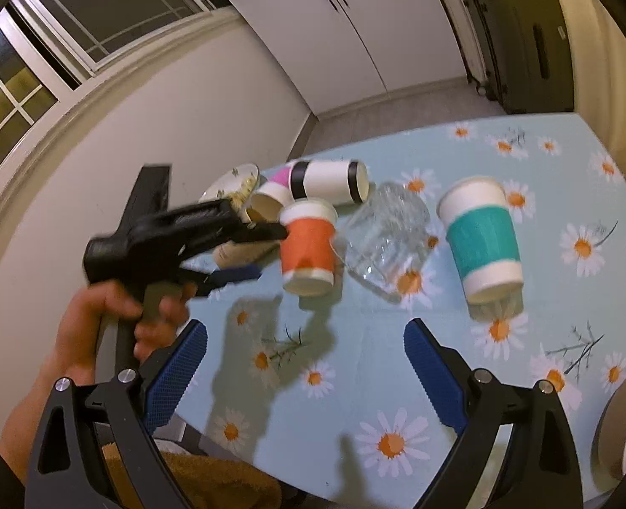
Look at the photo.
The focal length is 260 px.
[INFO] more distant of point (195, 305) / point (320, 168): Point (195, 305)
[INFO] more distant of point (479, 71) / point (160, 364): Point (479, 71)
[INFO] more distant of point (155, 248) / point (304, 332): Point (304, 332)
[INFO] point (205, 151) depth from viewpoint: 0.877 meters
